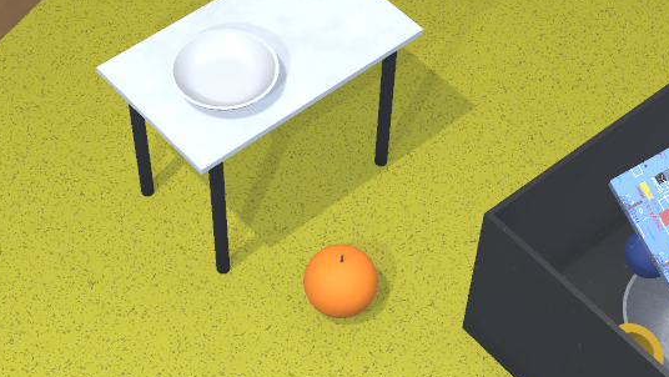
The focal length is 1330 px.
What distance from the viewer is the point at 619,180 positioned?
1007 millimetres

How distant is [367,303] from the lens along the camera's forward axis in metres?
1.155

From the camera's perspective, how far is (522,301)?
3.502 feet

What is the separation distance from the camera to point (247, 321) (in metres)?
1.176

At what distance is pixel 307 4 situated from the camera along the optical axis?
116.7cm

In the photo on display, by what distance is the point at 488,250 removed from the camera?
1.068 meters

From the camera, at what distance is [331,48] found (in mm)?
1136

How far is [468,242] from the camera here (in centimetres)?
123.4
